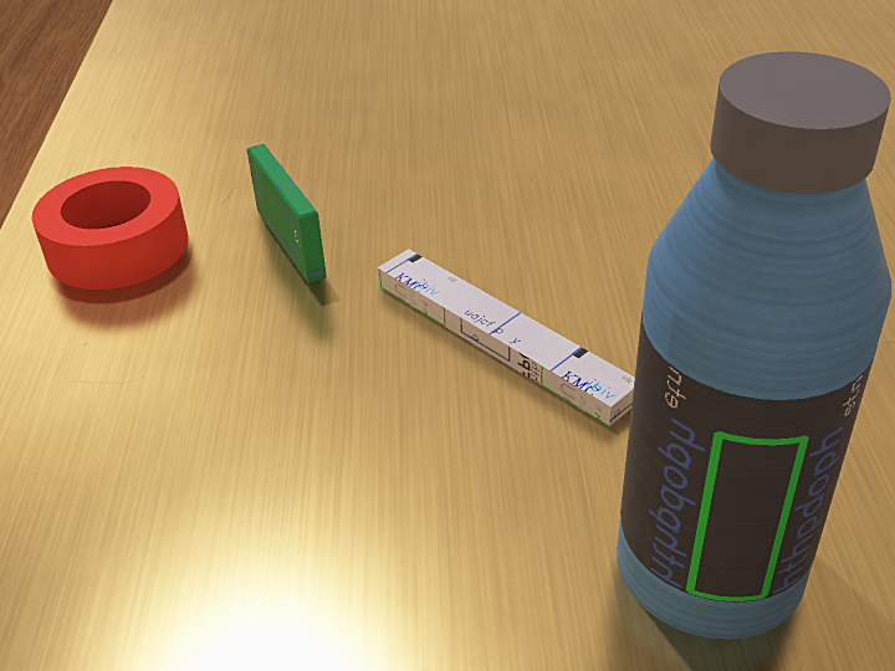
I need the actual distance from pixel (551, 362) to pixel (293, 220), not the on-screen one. ~10.3cm
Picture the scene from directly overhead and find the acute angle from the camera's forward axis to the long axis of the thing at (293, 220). ~26°
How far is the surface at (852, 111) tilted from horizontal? ~0°
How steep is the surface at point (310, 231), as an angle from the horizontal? ~90°
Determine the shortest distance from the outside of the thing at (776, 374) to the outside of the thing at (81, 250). ~19.3cm
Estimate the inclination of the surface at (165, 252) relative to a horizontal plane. ~90°
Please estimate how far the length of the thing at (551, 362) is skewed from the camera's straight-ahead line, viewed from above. ~44°
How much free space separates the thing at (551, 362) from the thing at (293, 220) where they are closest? ~1.9cm
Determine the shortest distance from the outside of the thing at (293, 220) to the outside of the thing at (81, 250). ~2.8cm
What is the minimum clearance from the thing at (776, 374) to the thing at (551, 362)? ~3.0cm
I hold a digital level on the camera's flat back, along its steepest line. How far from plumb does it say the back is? ~40°
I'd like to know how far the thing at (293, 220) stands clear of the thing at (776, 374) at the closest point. ~14.4cm
